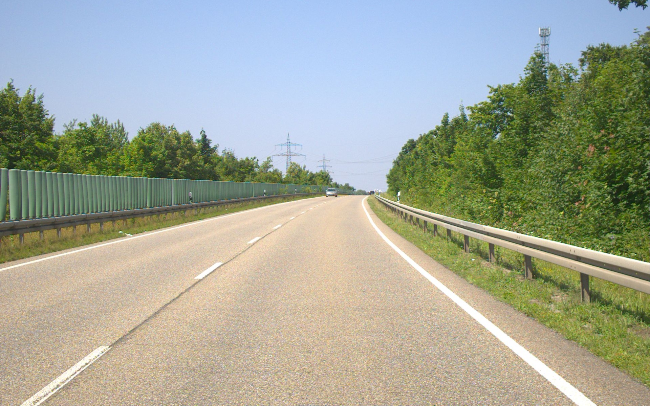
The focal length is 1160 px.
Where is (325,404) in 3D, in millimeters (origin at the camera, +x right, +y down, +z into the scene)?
(21, 1408, 8009)

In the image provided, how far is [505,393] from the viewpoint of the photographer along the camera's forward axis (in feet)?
27.8

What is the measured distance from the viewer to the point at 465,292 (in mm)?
16339

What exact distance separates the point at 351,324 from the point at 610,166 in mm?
15919

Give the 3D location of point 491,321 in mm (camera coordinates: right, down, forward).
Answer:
(1860, 1346, 12805)

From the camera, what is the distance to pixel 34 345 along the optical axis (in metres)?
10.9

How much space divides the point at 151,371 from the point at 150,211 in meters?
34.6

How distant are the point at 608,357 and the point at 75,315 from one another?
6.29m

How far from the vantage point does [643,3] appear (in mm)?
26052

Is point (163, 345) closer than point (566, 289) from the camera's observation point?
Yes

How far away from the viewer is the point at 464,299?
1520cm

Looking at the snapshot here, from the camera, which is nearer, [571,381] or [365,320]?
[571,381]

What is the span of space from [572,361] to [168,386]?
355 centimetres

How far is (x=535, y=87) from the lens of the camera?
4696 cm

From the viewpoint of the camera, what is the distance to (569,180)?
3184cm

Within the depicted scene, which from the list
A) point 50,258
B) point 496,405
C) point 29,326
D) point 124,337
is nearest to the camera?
point 496,405

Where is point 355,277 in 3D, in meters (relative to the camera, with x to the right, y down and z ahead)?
(0.53, 1.28, 18.95)

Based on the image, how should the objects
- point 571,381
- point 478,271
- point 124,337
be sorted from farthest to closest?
point 478,271 → point 124,337 → point 571,381

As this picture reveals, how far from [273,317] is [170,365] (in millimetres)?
3579

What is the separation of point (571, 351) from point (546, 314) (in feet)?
9.02

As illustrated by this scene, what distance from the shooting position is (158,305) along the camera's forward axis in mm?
14425

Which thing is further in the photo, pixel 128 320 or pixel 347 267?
pixel 347 267

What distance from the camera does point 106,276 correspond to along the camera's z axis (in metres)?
19.1
